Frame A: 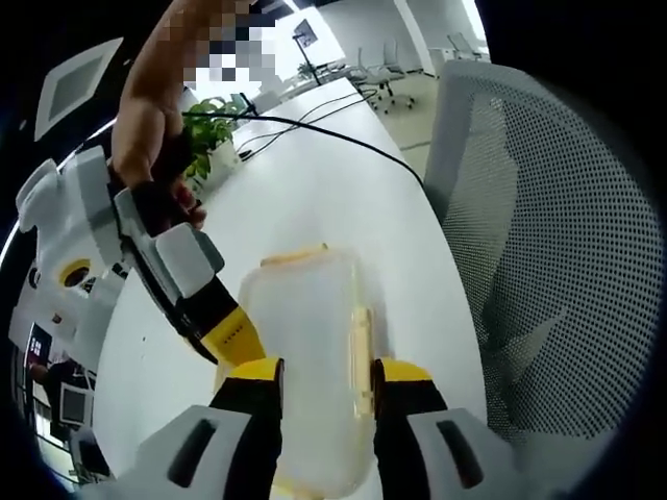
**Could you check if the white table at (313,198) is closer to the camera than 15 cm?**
No

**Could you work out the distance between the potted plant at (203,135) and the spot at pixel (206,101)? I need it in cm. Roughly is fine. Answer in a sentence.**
Taking depth into account, the potted plant at (203,135) and the spot at pixel (206,101) are 12 cm apart.

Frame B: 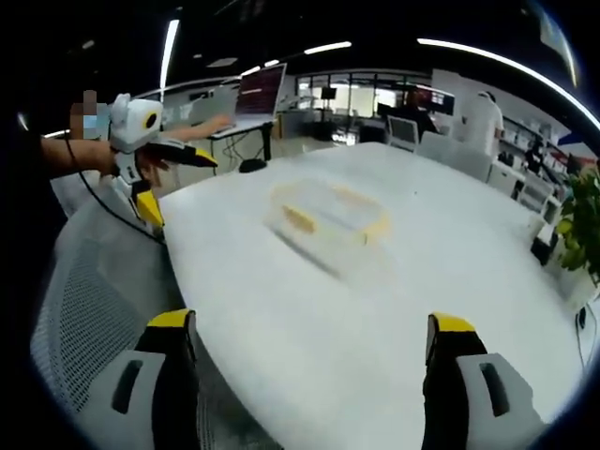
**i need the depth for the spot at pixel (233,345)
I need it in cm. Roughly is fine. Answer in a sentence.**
The camera is separated from the spot at pixel (233,345) by 18 cm.

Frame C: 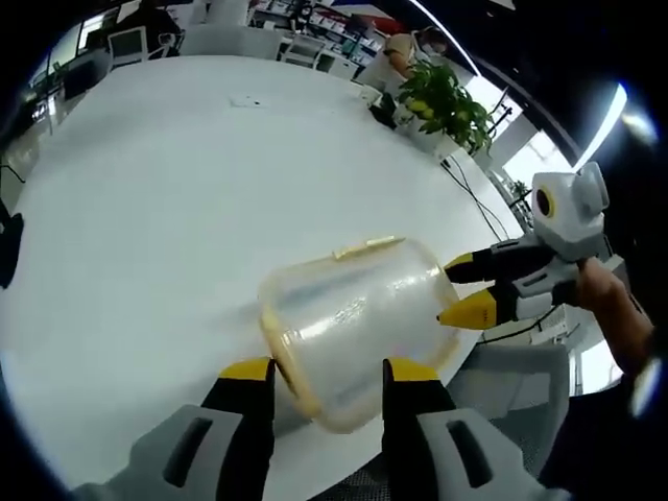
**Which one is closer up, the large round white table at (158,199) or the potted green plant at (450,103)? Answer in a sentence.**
Comparing the large round white table at (158,199) and the potted green plant at (450,103), the smaller distance from the camera belongs to the large round white table.

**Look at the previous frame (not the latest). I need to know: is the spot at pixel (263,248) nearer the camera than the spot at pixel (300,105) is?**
Yes

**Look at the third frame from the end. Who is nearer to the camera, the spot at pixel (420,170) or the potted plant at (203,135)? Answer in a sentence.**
Of the spot at pixel (420,170) and the potted plant at (203,135), the shallower in depth is the potted plant at (203,135).

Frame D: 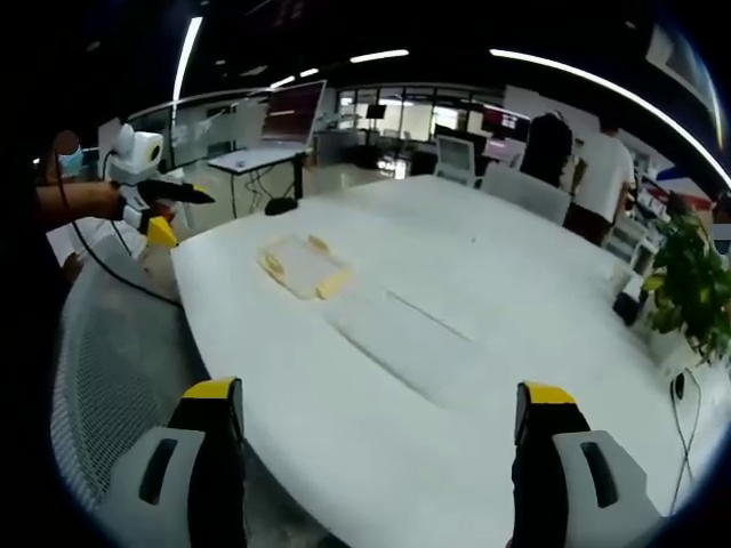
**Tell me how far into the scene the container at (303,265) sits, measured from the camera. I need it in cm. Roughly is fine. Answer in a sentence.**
The z-distance from the camera to the container at (303,265) is 42 cm.

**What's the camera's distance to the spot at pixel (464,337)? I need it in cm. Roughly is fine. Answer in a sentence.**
The image puts the spot at pixel (464,337) at a depth of 31 cm.

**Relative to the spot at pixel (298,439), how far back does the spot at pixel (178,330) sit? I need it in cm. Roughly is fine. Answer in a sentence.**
The extra depth of the spot at pixel (178,330) over the spot at pixel (298,439) is 9 cm.

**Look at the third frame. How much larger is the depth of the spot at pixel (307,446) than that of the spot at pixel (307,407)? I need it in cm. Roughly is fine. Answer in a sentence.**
Depth-wise, the spot at pixel (307,446) exceeds the spot at pixel (307,407) by 3 cm.

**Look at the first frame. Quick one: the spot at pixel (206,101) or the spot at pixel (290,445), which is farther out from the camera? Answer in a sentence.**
Of the spot at pixel (290,445) and the spot at pixel (206,101), the one farther from the camera is the spot at pixel (206,101).

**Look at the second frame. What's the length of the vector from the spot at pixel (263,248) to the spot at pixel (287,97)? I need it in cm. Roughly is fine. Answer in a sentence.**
Between the spot at pixel (263,248) and the spot at pixel (287,97), the distance is 597 cm.

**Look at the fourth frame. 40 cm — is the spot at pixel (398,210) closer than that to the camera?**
No

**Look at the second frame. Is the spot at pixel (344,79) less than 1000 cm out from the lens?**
Yes

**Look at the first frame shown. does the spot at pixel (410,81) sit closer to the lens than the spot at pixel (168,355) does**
No

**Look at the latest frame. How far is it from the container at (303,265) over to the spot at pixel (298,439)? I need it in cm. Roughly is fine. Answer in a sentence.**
The Euclidean distance from the container at (303,265) to the spot at pixel (298,439) measures 30 cm.

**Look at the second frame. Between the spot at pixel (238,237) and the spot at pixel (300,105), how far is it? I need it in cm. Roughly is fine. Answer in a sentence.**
The distance separating the spot at pixel (300,105) and the spot at pixel (238,237) is roughly 568 cm.

